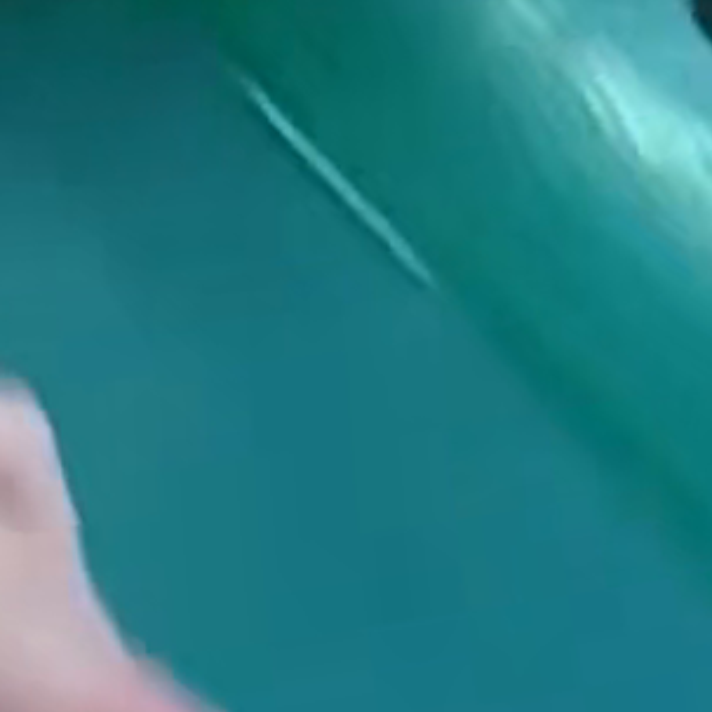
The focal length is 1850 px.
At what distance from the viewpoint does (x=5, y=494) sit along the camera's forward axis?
25.5cm

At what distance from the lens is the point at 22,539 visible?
0.822 ft

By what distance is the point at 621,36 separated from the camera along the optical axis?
42.1 cm

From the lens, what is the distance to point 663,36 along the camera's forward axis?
0.425m
